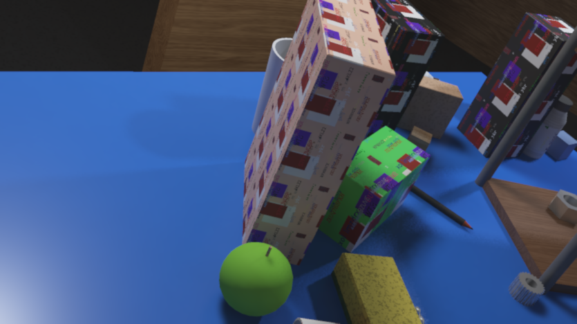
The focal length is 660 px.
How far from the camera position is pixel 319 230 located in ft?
2.220

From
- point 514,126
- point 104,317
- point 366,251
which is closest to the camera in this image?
point 104,317

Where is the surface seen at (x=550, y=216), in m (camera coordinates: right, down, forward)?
(0.332, 0.069, 0.837)

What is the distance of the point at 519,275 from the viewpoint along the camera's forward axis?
2.300 ft

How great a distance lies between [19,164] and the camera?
603mm

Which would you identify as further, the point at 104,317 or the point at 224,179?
the point at 224,179

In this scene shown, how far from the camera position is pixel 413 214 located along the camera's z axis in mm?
759

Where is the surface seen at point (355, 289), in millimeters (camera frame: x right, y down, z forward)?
(59, 113, 582)

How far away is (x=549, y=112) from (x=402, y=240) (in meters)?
0.358

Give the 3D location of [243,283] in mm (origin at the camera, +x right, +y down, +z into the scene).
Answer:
(-36, 97, 523)

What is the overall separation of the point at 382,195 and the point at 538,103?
0.279 m

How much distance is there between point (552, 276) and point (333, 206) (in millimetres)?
256

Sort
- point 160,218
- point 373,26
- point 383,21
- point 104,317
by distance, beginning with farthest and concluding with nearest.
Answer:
point 383,21 > point 160,218 > point 373,26 > point 104,317

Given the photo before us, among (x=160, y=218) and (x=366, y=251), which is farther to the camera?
(x=366, y=251)

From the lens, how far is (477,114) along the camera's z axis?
940 mm

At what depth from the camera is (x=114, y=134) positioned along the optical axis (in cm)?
68.6

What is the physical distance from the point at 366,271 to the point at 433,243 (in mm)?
151

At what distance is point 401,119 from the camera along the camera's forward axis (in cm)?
90.4

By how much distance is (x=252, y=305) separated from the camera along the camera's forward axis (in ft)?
1.728

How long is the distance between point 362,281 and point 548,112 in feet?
1.582

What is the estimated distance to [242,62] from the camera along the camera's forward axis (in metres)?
2.348

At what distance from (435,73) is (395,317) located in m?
0.629
